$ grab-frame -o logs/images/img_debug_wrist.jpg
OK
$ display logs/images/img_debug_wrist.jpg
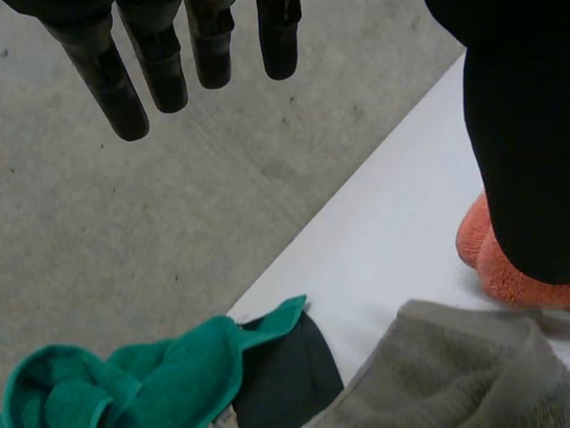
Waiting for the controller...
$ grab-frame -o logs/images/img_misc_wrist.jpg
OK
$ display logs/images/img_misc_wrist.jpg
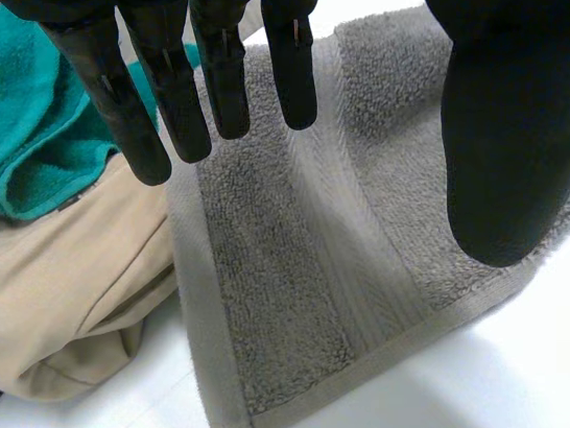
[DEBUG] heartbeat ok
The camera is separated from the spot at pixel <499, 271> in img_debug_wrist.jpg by 22.8 cm.
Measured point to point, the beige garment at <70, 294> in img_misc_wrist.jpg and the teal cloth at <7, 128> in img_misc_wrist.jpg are 17.5 cm apart.
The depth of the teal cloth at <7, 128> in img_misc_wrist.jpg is 29.0 cm.
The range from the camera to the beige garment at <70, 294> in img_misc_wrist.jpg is 18.3 cm.
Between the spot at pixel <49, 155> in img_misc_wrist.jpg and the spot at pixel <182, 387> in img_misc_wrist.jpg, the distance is 19.7 cm.
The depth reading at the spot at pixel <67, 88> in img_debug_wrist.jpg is 59.7 cm.
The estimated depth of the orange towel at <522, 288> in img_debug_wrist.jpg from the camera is 22.2 cm.
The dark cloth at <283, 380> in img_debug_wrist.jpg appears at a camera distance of 36.1 cm.
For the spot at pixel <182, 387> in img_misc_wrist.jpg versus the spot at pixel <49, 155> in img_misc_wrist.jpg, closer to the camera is the spot at pixel <182, 387> in img_misc_wrist.jpg.
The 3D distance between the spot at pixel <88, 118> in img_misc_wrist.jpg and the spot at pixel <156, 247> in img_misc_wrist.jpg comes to 17.0 cm.
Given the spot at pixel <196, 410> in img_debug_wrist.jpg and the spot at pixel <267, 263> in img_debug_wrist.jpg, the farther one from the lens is the spot at pixel <267, 263> in img_debug_wrist.jpg.
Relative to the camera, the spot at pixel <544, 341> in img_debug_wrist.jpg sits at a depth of 21.0 cm.
